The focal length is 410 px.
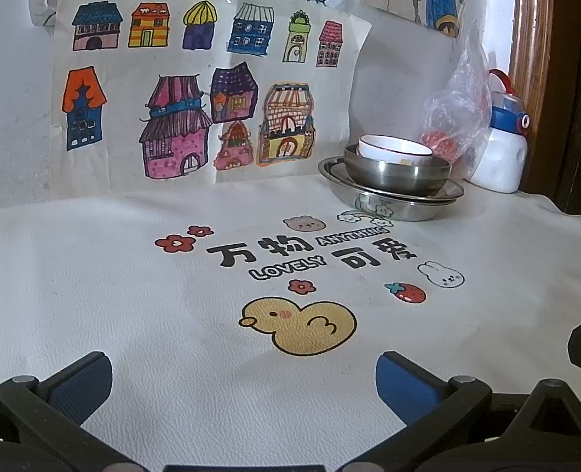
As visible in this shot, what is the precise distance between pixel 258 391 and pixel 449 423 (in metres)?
0.132

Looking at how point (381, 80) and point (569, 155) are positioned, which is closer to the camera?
point (381, 80)

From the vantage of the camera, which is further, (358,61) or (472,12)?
(472,12)

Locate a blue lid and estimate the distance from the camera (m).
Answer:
[504,120], 0.565 m

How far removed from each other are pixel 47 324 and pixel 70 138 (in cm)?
22.1

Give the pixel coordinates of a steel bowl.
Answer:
[396,176]

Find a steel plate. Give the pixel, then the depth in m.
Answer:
(393, 203), 0.416 m

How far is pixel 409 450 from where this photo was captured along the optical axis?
64 mm

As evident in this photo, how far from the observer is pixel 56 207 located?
1.116ft

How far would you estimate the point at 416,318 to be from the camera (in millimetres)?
265

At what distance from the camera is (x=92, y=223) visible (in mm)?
326

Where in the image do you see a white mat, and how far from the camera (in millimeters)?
(130, 307), 232 millimeters

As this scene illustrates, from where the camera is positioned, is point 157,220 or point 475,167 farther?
point 475,167

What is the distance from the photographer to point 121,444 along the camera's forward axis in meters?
0.145

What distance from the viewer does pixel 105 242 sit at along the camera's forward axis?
0.981ft

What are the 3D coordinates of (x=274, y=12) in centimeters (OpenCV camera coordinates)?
(-1.2, -25.6, 42.1)

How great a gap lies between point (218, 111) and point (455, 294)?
0.304m

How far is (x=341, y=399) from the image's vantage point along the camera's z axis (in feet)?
0.627

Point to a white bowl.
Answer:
(393,148)

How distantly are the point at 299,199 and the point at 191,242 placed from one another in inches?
6.22

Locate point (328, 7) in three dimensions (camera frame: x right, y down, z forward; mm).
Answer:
(55, -284, 454)

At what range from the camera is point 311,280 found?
29.3cm
